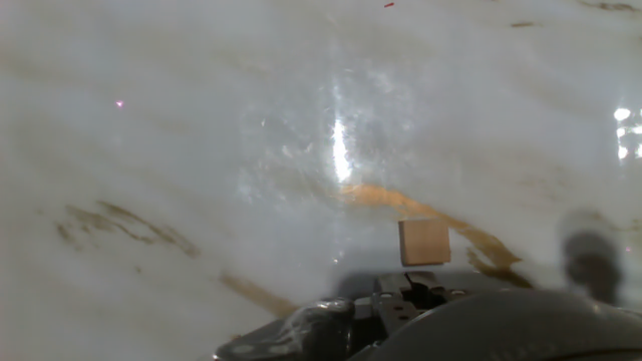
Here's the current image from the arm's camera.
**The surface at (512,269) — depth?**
Close to 22.1 centimeters.

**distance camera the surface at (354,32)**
About 23.3 centimeters from the camera.

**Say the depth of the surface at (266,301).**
It's 22.5 centimeters away.

